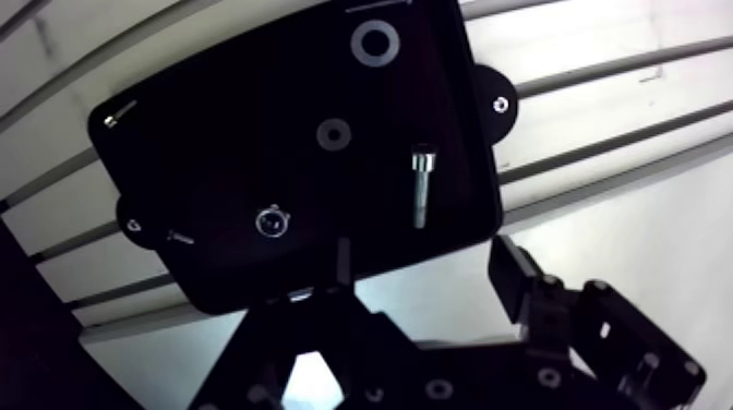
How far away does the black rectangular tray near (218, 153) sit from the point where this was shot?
Around 8.4 inches.
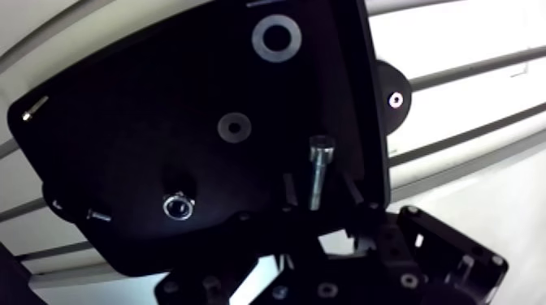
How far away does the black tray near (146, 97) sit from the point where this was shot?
Around 5.9 inches.
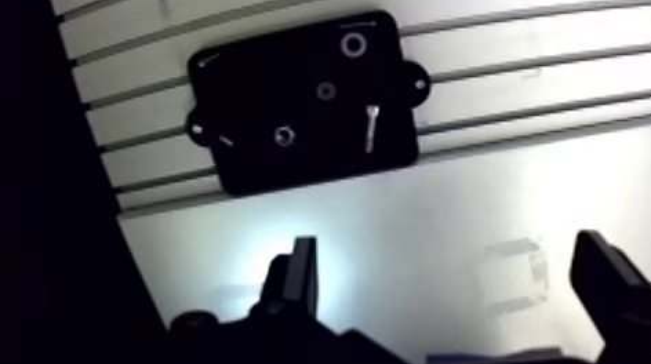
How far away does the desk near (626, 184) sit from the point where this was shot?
Around 20.0 inches.
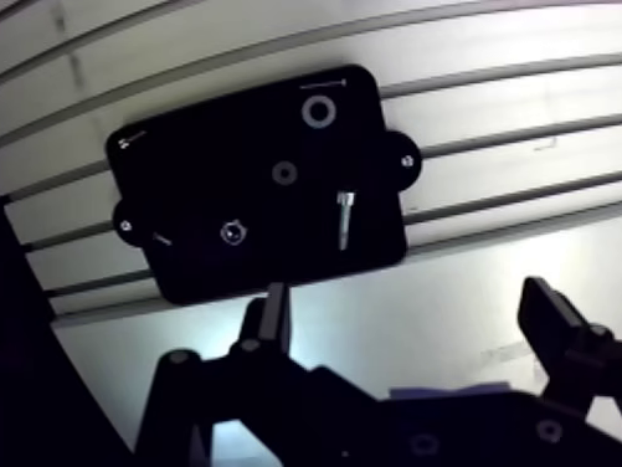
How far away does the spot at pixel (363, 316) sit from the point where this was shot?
Around 15.3 inches.
